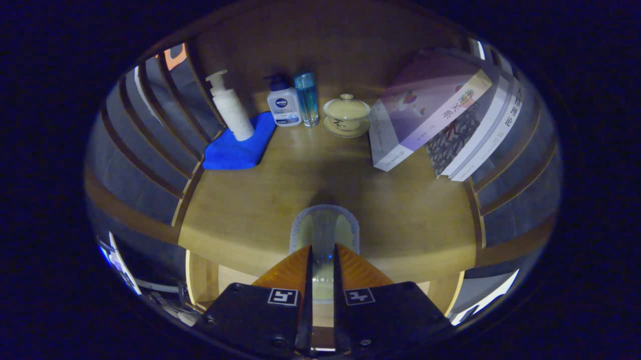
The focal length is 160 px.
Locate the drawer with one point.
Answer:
[203, 280]

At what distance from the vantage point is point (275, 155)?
0.279 meters

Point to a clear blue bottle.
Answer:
(307, 97)

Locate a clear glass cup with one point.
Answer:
(324, 231)

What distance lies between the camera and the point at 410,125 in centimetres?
16.7

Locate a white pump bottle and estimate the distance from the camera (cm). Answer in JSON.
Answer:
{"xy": [230, 107], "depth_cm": 22.1}

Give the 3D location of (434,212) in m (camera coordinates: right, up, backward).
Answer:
(0.165, -0.051, -0.197)

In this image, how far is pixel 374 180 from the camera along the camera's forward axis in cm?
23.7

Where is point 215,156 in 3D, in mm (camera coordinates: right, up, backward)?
(-212, 59, -256)

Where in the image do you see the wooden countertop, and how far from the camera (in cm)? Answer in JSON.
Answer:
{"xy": [280, 210], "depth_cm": 22.0}

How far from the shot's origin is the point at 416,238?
18.2cm

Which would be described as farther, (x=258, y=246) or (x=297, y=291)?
(x=258, y=246)

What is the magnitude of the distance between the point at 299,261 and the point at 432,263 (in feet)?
0.605

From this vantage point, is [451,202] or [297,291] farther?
[451,202]

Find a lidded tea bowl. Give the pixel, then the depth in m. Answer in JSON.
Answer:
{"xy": [346, 114], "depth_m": 0.235}

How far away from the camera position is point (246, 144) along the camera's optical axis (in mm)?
275

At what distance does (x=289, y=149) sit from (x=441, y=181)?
27.9 cm

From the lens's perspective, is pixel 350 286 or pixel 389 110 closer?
pixel 350 286

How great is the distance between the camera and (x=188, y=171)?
231mm

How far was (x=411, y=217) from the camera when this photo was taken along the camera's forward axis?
0.651ft

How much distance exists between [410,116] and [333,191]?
16.1 cm

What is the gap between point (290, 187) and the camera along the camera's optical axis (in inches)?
9.44

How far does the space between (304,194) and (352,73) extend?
0.832ft
